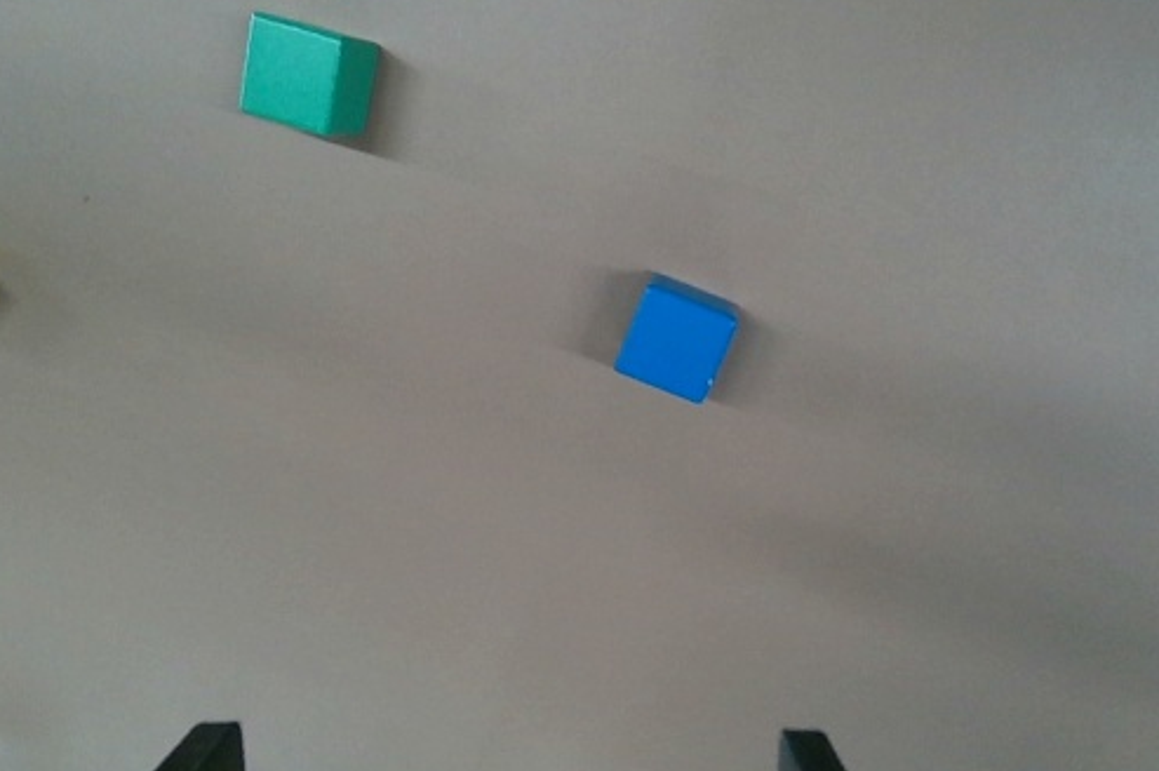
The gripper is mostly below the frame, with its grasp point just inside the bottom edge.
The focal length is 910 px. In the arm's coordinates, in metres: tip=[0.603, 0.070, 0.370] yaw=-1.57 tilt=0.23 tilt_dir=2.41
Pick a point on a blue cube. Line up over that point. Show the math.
Blue cube: pixel (671, 344)
Spot straight below the gripper: (650, 359)
Gap right in the image: about 0.011 m
Gap up in the image: about 0.008 m
Image right, in the arm's axes = (cos(yaw), sin(yaw)) = (cos(-1.57), sin(-1.57)) = (0.001, -1.000)
Image up, in the arm's axes = (-sin(yaw), cos(yaw)) = (1.000, 0.001)
Move = gap right * image right + gap up * image up = 0.011 * (0.001, -1.000) + 0.008 * (1.000, 0.001) = (0.008, -0.011) m
Target = tip + move = (0.603, 0.070) + (0.008, -0.011) = (0.611, 0.059) m
Length of the move = sqrt(0.008^2 + (-0.011)^2) = 0.014 m
Lined up before the move (within 0.02 m)? 0.014 < 0.02, so yes
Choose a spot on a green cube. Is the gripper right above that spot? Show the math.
Green cube: pixel (311, 76)
Spot straight below the gripper: (650, 359)
Gap right in the image: about -0.168 m
Gap up in the image: about 0.142 m
Image right, in the arm's axes = (cos(yaw), sin(yaw)) = (cos(-1.57), sin(-1.57)) = (0.001, -1.000)
Image up, in the arm's axes = (-sin(yaw), cos(yaw)) = (1.000, 0.001)
Move = gap right * image right + gap up * image up = -0.168 * (0.001, -1.000) + 0.142 * (1.000, 0.001) = (0.142, 0.168) m
Target = tip + move = (0.603, 0.070) + (0.142, 0.168) = (0.745, 0.238) m
Length of the move = sqrt(0.142^2 + 0.168^2) = 0.220 m
Lined up (within 0.02 m)? 0.220 >= 0.02, so no
